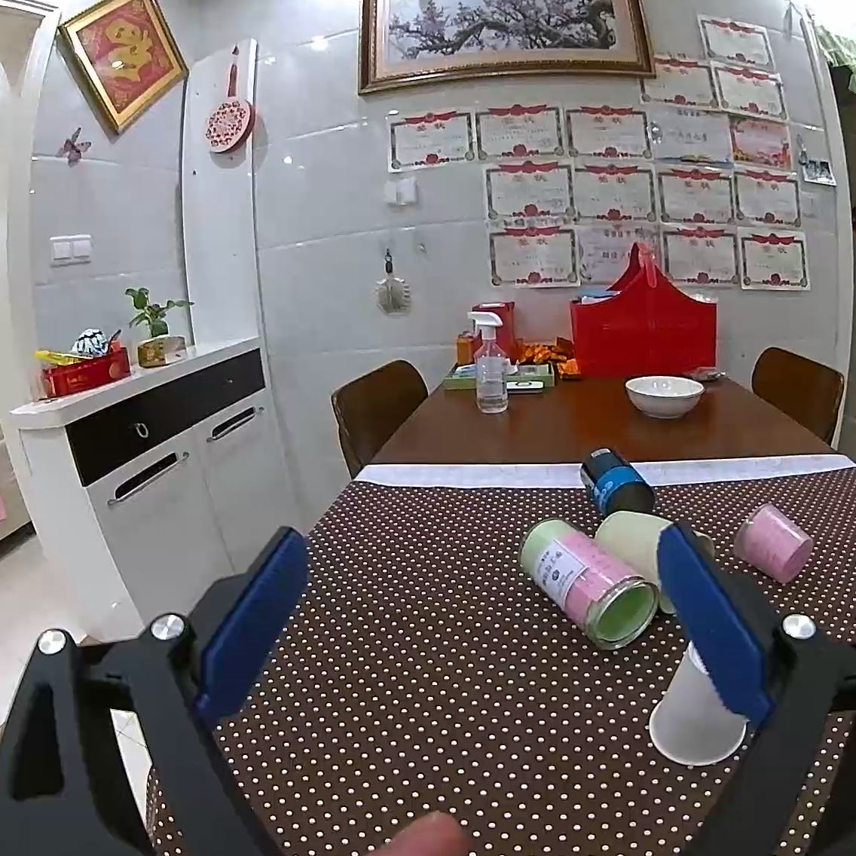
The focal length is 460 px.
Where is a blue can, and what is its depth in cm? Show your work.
Position in the image: (612, 483)
Edge pixels: (590, 499), (638, 472)
Size in the image = √((638 - 590)² + (499 - 472)²) = 55 px
Real size ≈ 6.7 cm
Distance = focal length × real size / size in the image = 460 × 6.7 / 55 = 56.0 cm
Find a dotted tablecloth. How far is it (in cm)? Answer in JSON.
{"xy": [447, 660], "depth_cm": 35.1}
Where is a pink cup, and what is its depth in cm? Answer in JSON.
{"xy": [774, 551], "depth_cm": 37.5}
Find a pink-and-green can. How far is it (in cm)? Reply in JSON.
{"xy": [590, 581], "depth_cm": 35.2}
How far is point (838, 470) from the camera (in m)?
0.58
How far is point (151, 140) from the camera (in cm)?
121.9
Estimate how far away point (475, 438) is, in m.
0.87
